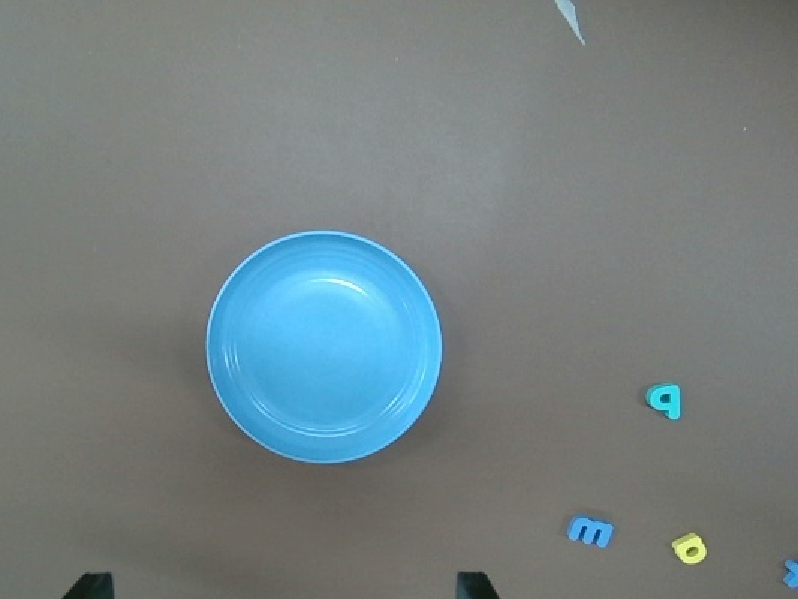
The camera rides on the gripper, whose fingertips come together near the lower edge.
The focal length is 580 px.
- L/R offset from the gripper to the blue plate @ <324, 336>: right 1.0 cm
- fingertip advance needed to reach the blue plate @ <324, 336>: 34.2 cm
